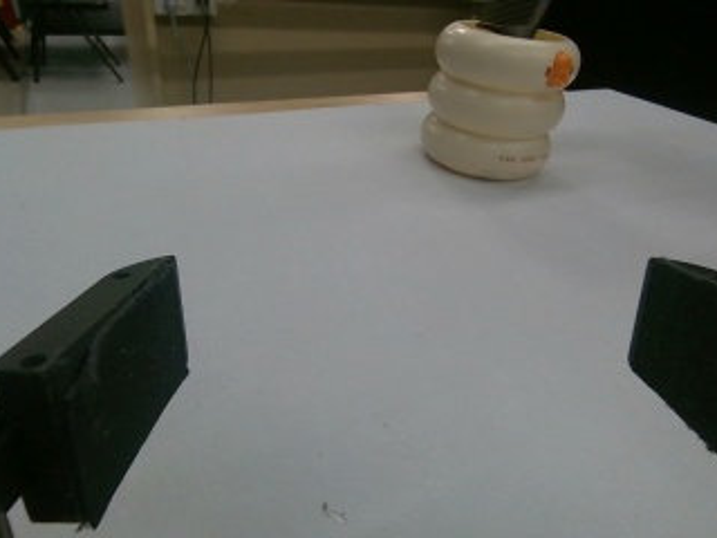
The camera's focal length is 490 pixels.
Would a 6.5cm slot accommodate the cream holder at (503, 79) widthwise? Reply YES or NO.

NO.

How far is the cream holder at (503, 79) from me, looking through this camera, in cm? Leave out the unit.

32.6

